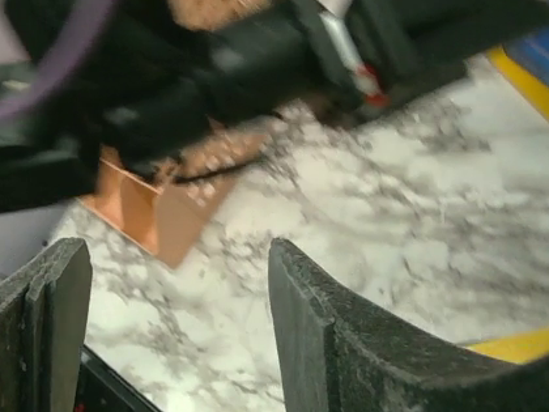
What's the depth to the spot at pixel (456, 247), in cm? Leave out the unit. 53.3
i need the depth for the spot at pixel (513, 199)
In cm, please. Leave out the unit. 53.1
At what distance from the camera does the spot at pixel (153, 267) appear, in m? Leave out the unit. 0.703
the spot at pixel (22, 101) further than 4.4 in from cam Yes.
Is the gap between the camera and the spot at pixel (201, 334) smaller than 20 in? No.
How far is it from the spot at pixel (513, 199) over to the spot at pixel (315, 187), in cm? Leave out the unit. 19.9
